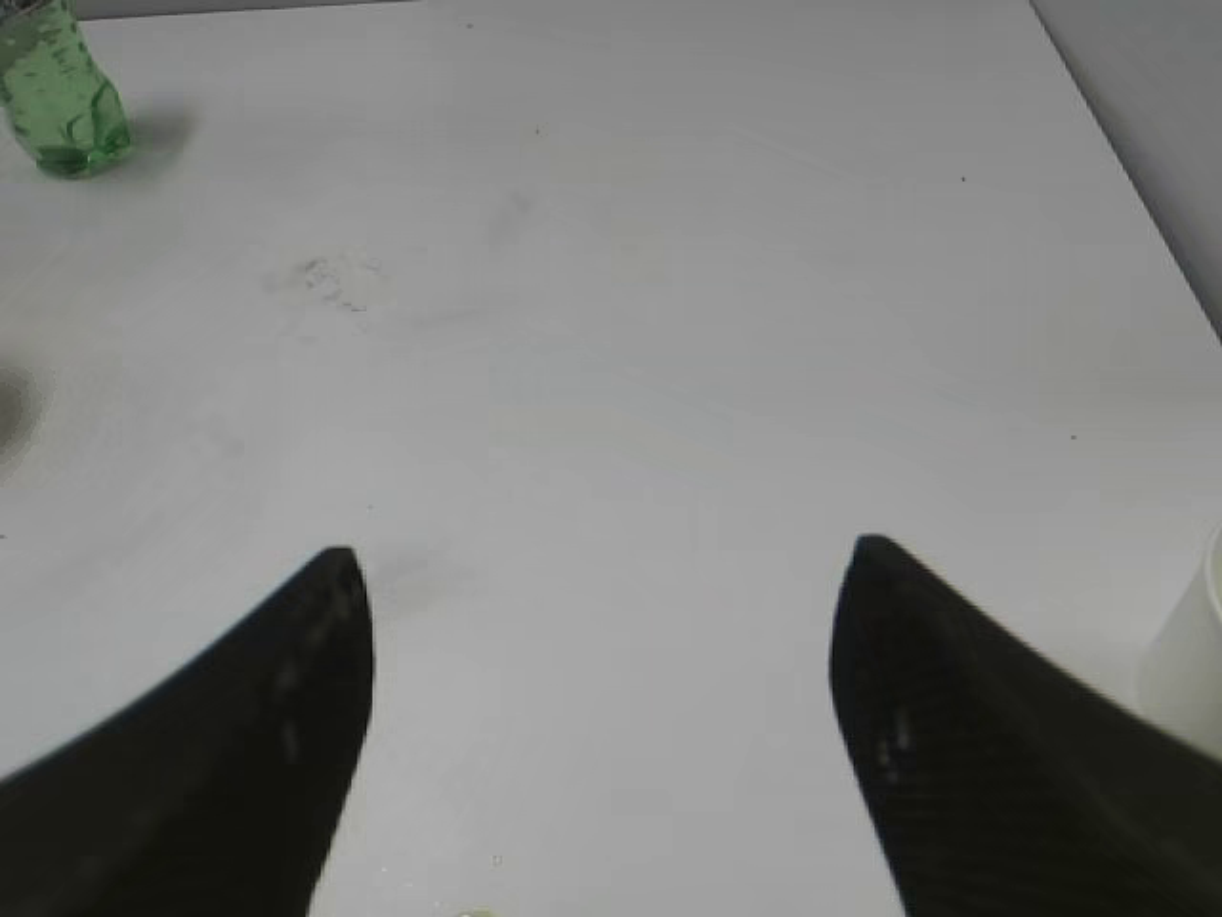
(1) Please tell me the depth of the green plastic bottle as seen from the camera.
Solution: 51.3 cm
